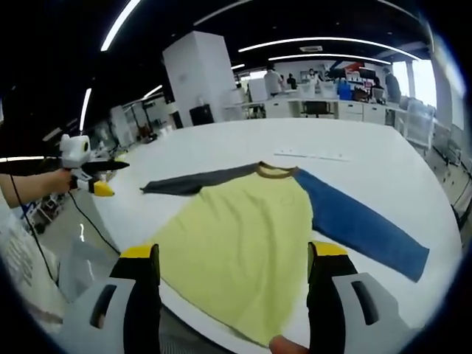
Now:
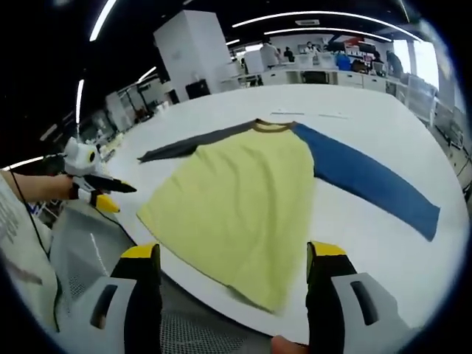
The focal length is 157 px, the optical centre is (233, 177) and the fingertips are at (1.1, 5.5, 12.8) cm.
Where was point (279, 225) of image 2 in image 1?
[278, 276]
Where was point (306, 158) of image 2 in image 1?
[306, 209]
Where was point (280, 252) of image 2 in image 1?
[278, 299]
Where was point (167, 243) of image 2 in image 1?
[171, 282]
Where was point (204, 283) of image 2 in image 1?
[206, 321]
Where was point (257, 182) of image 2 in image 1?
[259, 232]
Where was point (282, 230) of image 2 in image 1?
[280, 281]
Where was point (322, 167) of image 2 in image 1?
[321, 219]
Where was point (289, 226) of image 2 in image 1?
[287, 277]
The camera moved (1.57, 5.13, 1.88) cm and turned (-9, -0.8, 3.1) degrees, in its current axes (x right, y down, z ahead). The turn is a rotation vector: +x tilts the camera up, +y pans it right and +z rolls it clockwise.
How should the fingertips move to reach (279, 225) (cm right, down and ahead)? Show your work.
Same point in image 1: (278, 276)
Lens distortion: too large to triangulate
Depth ~ 20.0 cm
Right of the camera ~ 6.3 cm
Down from the camera ~ 6.6 cm
Offset = (right, down, depth) - fingertips = (6.3, 6.6, 20.0) - (1.1, 5.5, 12.8) = (5.2, 1.1, 7.2) cm
Between the fingers? no
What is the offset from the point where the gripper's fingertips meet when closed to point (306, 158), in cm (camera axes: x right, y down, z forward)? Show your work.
Same point in image 1: (306, 209)
Lens distortion: too large to triangulate
Depth ~ 28.1 cm
Right of the camera ~ 14.4 cm
Down from the camera ~ -3.7 cm
Offset = (right, down, depth) - fingertips = (14.4, -3.7, 28.1) - (1.1, 5.5, 12.8) = (13.3, -9.2, 15.3) cm
Between the fingers? no
